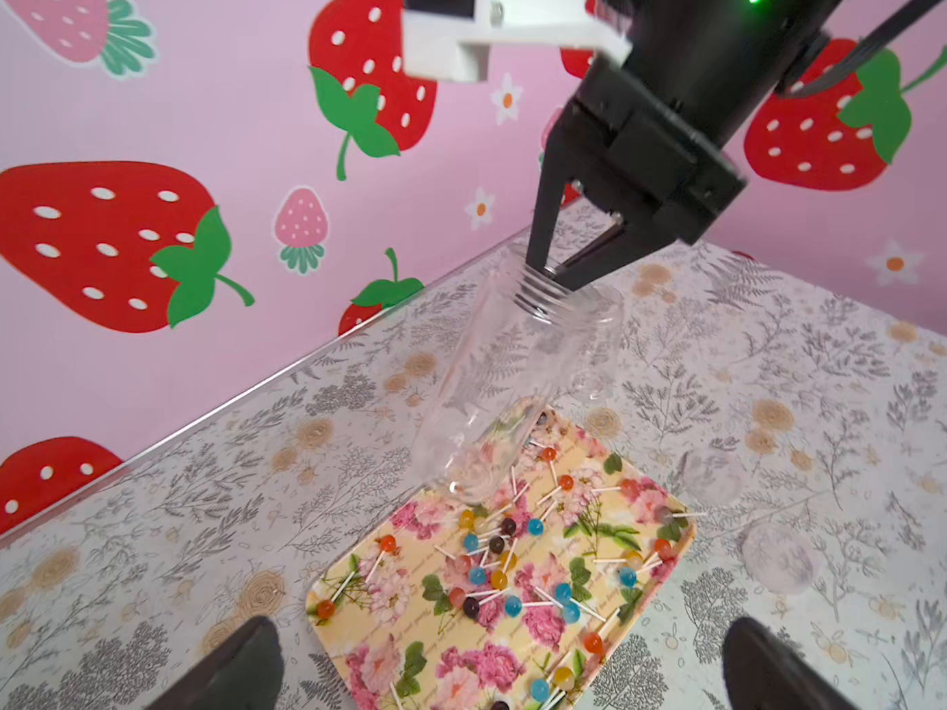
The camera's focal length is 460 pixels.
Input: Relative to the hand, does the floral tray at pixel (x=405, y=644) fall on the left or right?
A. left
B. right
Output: A.
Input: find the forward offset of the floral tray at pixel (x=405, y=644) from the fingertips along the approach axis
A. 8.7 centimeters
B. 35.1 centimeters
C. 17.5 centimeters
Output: C.
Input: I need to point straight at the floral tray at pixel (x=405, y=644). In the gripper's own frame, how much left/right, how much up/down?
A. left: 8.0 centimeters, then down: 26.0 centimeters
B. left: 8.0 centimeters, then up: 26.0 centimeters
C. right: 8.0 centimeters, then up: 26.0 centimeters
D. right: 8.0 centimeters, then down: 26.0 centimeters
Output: A.
